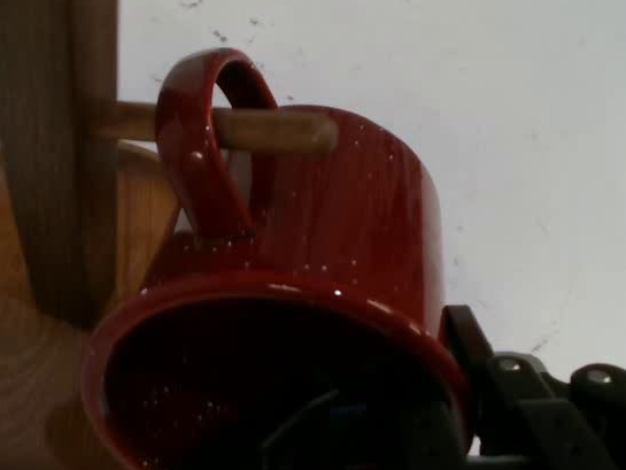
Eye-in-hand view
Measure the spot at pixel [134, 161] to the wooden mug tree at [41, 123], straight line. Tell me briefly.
Around 176 mm, point to point.
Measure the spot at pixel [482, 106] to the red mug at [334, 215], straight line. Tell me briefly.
Around 293 mm, point to point.
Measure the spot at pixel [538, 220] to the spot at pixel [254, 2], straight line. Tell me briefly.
Around 208 mm, point to point.
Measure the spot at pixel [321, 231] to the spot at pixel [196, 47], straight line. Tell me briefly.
Around 275 mm, point to point.
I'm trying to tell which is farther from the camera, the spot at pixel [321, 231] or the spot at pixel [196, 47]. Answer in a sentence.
The spot at pixel [196, 47] is deeper.
